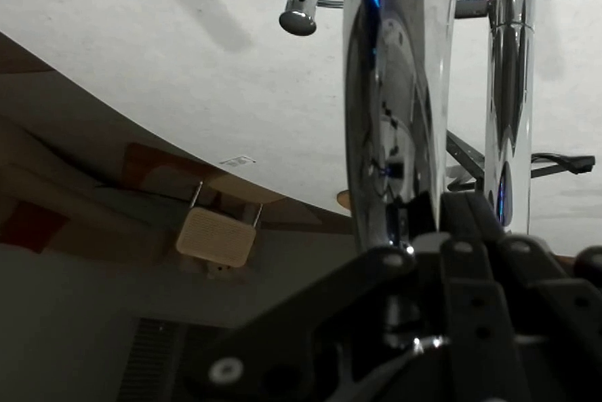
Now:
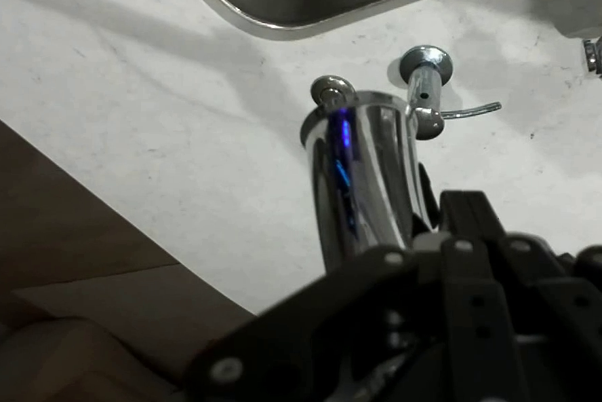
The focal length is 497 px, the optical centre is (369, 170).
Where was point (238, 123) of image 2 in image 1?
out of view
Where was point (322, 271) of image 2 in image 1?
[226, 113]
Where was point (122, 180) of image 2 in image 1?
[20, 17]
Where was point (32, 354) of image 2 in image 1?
out of view
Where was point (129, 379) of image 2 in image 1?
[50, 174]
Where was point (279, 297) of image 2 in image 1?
[188, 130]
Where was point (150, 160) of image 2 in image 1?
[48, 3]
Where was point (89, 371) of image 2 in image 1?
[5, 164]
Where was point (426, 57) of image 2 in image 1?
out of view
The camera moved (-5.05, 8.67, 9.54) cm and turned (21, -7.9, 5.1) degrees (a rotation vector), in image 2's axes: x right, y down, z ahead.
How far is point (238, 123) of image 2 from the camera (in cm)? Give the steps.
Match in image 1: out of view, so can't triangulate
Depth by eye ≈ 57.7 cm
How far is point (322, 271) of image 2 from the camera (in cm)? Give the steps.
Match in image 1: (226, 113)
Lens distortion: small
Without the rotation = (226, 113) rotated by (-21, 7.9, -5.1) degrees = (299, 307)
Parallax in y = 307 − 271 = 36 px
Pixels from centre = 307 − 170 = 137 px
Depth = (focal length × move down − pixels from centre × move ahead) ÷ parallax = (497 × 8.67 − 137 × 9.54) ÷ 36 = (4308.99 − 1306.98) ÷ 36 = 3002.01 ÷ 36 = 83.4 cm
